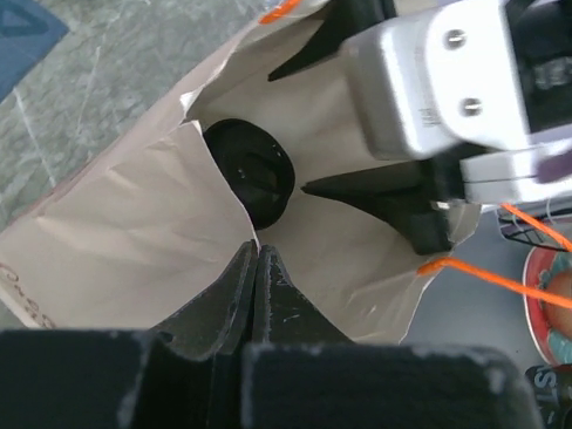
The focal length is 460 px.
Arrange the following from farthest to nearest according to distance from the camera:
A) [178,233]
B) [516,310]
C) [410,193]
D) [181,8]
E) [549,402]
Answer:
[516,310]
[549,402]
[181,8]
[410,193]
[178,233]

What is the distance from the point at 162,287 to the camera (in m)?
0.19

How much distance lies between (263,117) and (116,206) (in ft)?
0.64

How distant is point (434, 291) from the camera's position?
629mm

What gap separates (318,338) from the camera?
0.254 ft

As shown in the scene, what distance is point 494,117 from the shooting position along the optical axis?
133 mm

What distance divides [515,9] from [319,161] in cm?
19.8

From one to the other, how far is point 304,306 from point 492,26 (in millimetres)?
98

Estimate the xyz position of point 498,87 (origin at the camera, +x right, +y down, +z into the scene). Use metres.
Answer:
(0.062, -0.037, 0.133)

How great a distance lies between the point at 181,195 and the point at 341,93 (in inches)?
7.46

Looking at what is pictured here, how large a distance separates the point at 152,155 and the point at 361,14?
9.8cm

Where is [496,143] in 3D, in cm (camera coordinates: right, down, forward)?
(6.2, -2.1, 13.5)

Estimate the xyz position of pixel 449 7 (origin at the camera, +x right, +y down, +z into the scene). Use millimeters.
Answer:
(45, -57, 124)

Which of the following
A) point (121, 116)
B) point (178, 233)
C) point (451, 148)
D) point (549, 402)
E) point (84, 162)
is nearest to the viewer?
point (451, 148)

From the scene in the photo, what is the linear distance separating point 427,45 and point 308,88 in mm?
204

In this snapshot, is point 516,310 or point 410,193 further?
point 516,310

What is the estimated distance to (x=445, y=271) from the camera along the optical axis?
0.65 metres

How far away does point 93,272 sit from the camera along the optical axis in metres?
0.20

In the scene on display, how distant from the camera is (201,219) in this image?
0.537ft

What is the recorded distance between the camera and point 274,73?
0.28 meters

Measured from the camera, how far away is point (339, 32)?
0.701 ft

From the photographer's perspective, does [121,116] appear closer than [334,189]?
No

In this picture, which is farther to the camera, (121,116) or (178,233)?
(121,116)
